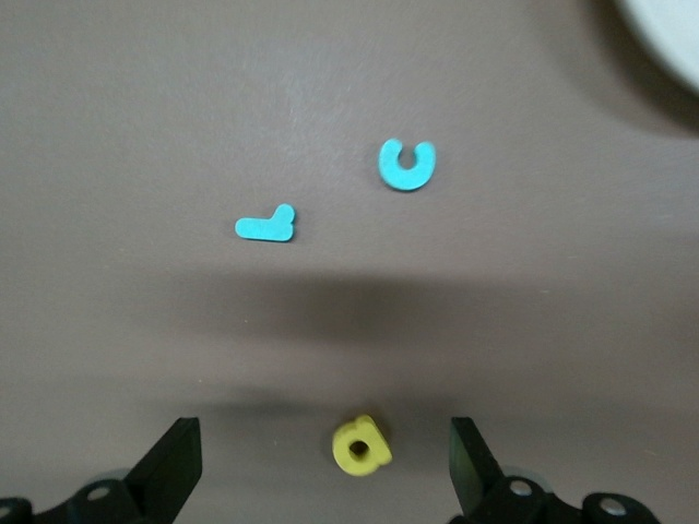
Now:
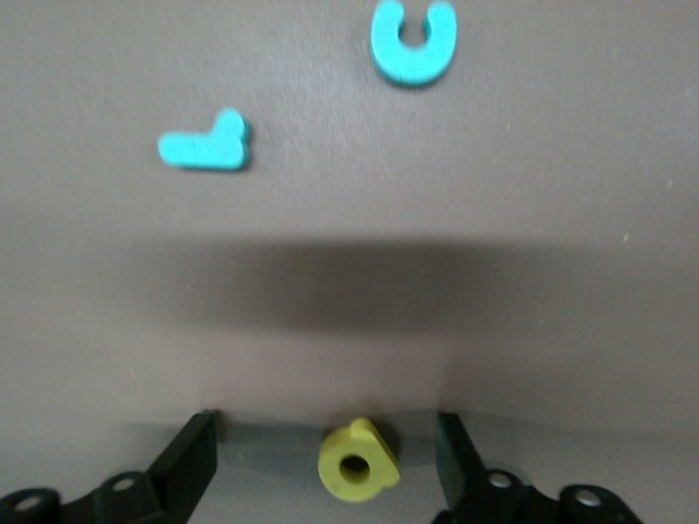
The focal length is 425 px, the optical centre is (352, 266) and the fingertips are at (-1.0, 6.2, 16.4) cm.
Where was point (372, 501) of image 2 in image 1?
[372, 475]
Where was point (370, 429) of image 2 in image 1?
[371, 422]
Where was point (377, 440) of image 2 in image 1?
[375, 429]
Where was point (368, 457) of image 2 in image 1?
[368, 442]
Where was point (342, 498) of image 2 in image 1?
[348, 472]
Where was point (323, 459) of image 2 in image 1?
[337, 443]
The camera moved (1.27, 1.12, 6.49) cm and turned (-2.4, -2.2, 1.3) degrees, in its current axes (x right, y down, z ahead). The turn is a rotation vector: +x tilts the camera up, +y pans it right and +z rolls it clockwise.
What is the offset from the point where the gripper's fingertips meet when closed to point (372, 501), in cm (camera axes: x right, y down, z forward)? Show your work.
In image 1: (372, 475)
Lens distortion: small
Without the rotation = (372, 475) rotated by (2.4, 2.2, -1.3) degrees = (392, 453)
Parallax in y = 453 − 501 = -48 px
Pixels from centre = 453 − 266 = 187 px
Depth = (focal length × move down − pixels from centre × move ahead) ÷ parallax = (425 × 1.12 − 187 × 6.49) ÷ (-48) = (476 − 1213.63) ÷ (-48) = -737.63 ÷ (-48) = 15.4 cm
Right of the camera = (x − centre x) × depth ÷ focal length = (372 − 352) × 15.4 ÷ 425 = 0.7 cm
Down from the camera = (y − centre y) × depth ÷ focal length = (501 − 266) × 15.4 ÷ 425 = 8.5 cm
From the fingertips = (right, down, depth) − fingertips = (0.7, 8.5, 15.4) − (-1.0, 6.2, 16.4) = (1.7, 2.3, -1.0) cm
Between the fingers? no
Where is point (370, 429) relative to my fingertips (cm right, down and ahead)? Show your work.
In image 1: (371, 422)
Lens distortion: small
Without the rotation = (371, 422) rotated by (2.4, 2.2, -1.3) degrees = (390, 402)
Parallax in y = 402 − 429 = -27 px
Pixels from centre = 402 − 266 = 136 px
Depth = (focal length × move down − pixels from centre × move ahead) ÷ parallax = (425 × 1.12 − 136 × 6.49) ÷ (-27) = (476 − 882.64) ÷ (-27) = -406.64 ÷ (-27) = 15.1 cm
Right of the camera = (x − centre x) × depth ÷ focal length = (370 − 352) × 15.1 ÷ 425 = 0.6 cm
Down from the camera = (y − centre y) × depth ÷ focal length = (429 − 266) × 15.1 ÷ 425 = 5.8 cm
From the fingertips = (right, down, depth) − fingertips = (0.6, 5.8, 15.1) − (-1.0, 6.2, 16.4) = (1.6, -0.4, -1.3) cm
Between the fingers? yes
